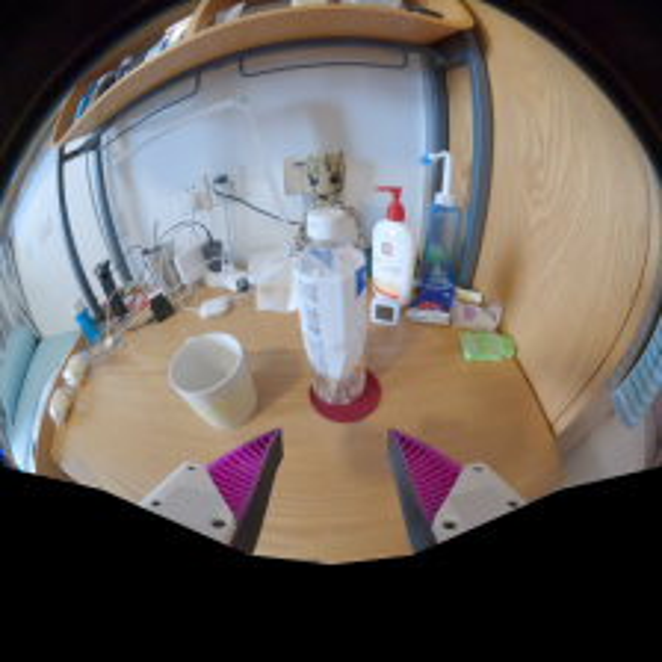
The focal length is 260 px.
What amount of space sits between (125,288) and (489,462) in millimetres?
907

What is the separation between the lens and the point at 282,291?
1.359 feet

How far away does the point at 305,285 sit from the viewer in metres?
0.201

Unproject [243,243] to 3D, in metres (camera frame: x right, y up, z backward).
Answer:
(-0.216, 0.208, -0.578)

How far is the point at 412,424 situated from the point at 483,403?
0.320ft

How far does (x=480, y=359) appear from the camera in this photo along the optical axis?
0.311 meters

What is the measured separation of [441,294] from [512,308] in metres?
0.124

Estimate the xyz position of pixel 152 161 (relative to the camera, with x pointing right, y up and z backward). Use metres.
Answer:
(-0.442, 0.413, -0.397)

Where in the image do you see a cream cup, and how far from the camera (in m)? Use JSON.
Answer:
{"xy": [211, 373], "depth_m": 0.299}

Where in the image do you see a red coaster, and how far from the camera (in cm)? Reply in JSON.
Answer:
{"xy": [359, 409], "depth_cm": 28.3}

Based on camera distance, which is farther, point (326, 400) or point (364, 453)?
point (326, 400)

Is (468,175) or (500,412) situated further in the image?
(468,175)

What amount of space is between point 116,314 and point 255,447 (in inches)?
23.92

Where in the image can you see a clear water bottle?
(332, 302)

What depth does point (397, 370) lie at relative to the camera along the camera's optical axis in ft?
1.057

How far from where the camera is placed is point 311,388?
31.2 centimetres

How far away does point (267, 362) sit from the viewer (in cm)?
35.1

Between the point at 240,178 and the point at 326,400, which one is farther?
the point at 240,178

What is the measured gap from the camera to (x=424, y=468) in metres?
0.099

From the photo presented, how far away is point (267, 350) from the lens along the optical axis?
0.368 m
